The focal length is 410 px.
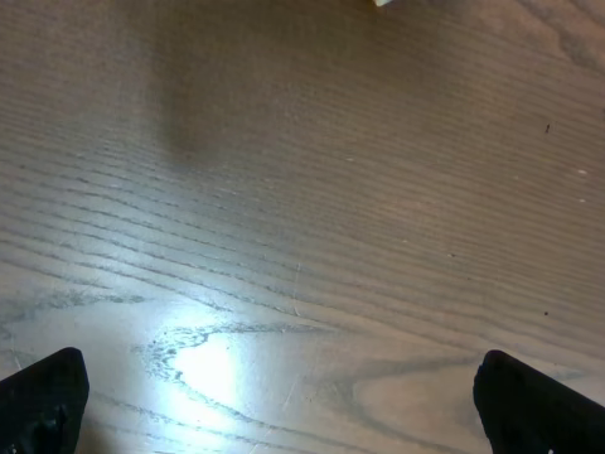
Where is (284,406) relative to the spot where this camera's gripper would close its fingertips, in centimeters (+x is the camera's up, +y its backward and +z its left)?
(-7.7, -15.8, 0.5)

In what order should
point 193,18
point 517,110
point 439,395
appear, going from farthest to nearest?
point 439,395
point 517,110
point 193,18

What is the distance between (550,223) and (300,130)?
169mm

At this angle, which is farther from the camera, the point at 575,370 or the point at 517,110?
the point at 575,370

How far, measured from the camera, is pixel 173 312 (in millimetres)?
221

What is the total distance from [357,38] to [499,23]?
7.9cm

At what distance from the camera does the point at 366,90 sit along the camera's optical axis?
21.3 centimetres

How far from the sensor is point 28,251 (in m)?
0.195

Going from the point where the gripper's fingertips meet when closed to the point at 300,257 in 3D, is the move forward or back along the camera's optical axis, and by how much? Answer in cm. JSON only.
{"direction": "forward", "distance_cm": 13.4}

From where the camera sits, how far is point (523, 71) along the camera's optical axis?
0.230m

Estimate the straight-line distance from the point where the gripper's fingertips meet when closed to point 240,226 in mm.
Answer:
129

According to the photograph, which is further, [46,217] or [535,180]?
[535,180]

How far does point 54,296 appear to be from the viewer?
20.4cm

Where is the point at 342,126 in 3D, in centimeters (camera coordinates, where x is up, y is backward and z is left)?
(5.2, -21.5, -2.0)

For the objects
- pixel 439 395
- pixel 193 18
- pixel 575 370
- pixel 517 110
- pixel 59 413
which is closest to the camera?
pixel 59 413

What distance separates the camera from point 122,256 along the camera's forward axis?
20.7 centimetres

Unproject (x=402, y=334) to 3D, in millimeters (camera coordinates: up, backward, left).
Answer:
(-67, -258, -62)

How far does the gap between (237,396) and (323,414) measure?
5.8cm

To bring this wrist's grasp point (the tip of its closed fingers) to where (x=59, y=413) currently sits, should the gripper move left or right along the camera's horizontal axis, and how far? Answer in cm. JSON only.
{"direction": "left", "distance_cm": 4.7}

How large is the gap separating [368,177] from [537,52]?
115mm

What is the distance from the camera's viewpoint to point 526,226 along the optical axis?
0.258 meters

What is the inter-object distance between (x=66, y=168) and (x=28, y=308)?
7.7cm

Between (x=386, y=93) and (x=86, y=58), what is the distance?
0.147 metres

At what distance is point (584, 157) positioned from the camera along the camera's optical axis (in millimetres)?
254

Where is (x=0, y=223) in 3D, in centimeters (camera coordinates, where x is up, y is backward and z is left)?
(0.2, -18.9, 14.7)

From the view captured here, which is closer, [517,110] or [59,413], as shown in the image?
[59,413]

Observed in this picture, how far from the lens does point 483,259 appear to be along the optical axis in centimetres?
25.7
